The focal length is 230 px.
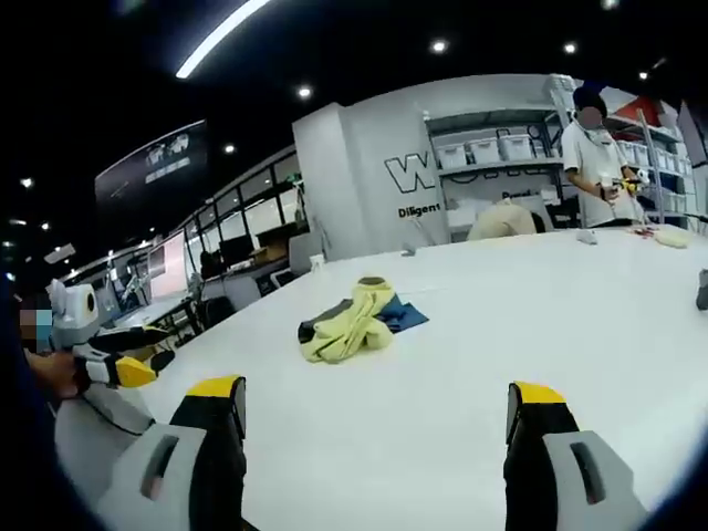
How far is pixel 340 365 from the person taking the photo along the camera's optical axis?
0.35 m

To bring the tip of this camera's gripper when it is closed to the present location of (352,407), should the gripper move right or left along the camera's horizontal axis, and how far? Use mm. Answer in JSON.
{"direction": "left", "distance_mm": 31}

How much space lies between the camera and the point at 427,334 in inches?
15.30

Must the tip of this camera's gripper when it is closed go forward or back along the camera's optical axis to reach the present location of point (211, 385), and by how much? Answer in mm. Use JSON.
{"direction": "back", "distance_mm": 43}

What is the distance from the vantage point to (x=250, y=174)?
391.2 cm

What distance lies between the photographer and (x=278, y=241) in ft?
8.46

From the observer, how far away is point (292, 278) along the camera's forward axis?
2522 mm

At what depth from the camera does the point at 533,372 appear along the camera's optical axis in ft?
0.72

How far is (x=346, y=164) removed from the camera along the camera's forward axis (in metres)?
2.58

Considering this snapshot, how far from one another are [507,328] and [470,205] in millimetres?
2127

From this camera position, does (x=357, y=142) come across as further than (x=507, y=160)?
Yes

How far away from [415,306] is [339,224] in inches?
96.82

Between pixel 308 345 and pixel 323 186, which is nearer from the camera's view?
pixel 308 345

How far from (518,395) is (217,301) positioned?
9.638 ft

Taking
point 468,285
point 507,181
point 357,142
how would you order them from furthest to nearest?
point 357,142 → point 507,181 → point 468,285

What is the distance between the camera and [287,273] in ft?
8.16

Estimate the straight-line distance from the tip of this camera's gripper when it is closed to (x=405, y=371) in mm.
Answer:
200

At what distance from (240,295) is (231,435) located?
8.751ft

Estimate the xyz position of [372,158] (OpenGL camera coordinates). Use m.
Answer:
(0.055, 1.509, -2.707)

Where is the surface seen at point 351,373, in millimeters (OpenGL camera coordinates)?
(-25, -145, -330)

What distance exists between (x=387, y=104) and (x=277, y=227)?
2.66 metres

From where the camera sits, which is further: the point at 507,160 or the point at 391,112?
the point at 391,112

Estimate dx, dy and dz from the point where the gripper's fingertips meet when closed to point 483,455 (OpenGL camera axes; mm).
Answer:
(94, -107, -19)

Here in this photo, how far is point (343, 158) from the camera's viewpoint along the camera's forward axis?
2.57 metres

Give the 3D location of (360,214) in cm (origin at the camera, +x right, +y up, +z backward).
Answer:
(-9.3, 74.8, -270.4)

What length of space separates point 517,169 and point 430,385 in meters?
2.85

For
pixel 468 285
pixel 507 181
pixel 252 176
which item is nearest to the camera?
pixel 468 285
